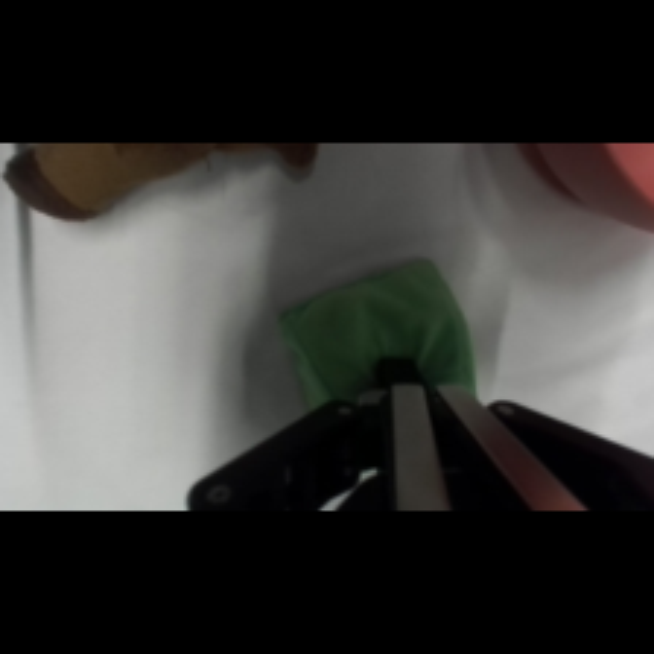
**So how far away from us is the brown toy at (x=103, y=173) in this picture in meters? No need to be exact.**
about 0.12 m

**Does the point at (x=462, y=416) or the green triangle at (x=381, y=331) sit farther from the camera?**
the green triangle at (x=381, y=331)

**The point at (x=167, y=372) — depth in meters? No need to be exact.**
about 0.17 m

**How far is the brown toy at (x=103, y=173) located from the green triangle at (x=381, y=331) in meters? No need to be exact.**
about 0.12 m

